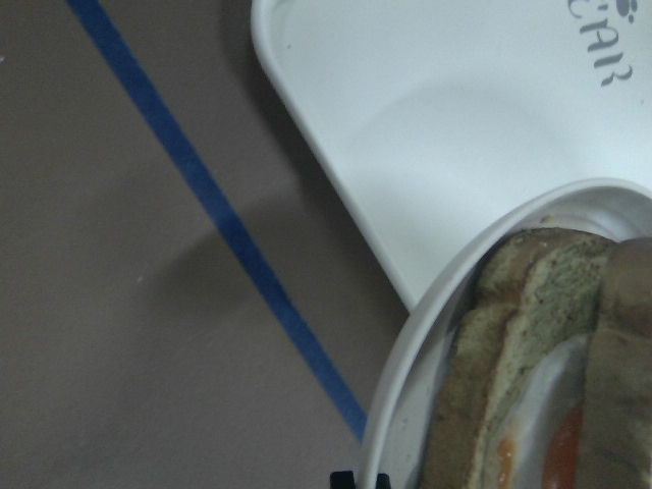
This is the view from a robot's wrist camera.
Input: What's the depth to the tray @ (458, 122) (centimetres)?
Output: 22.7 centimetres
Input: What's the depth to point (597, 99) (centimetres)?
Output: 26.0 centimetres
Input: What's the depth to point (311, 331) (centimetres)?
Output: 20.5 centimetres
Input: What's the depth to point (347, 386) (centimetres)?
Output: 21.3 centimetres
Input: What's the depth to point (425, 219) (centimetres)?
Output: 21.9 centimetres
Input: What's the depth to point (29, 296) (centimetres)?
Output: 16.5 centimetres
